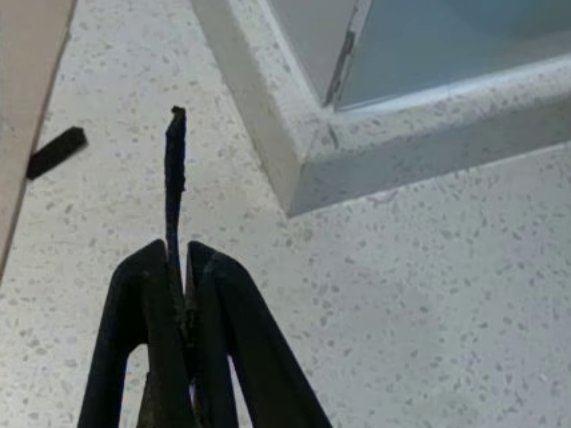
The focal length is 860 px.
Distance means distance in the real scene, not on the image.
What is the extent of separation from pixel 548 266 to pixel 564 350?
0.120 feet

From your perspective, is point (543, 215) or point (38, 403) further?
point (543, 215)

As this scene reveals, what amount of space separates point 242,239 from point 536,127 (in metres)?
0.131

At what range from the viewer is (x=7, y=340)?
1.041 ft

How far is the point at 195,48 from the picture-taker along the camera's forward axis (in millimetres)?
403

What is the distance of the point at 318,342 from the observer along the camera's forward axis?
34.2 cm

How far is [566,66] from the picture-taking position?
37.4cm

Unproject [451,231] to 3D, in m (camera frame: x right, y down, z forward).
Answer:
(0.066, 0.008, 0.379)

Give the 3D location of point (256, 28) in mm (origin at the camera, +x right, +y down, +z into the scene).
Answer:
(-14, -74, 358)

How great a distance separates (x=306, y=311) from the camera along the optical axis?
1.141 feet

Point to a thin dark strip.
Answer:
[175,164]

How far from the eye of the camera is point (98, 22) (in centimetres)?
40.3

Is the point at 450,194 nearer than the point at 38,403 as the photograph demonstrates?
No

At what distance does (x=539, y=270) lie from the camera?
37.8cm

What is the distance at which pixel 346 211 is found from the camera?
1.227ft

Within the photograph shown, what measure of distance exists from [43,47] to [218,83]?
3.22 inches

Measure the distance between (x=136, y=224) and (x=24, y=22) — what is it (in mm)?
119
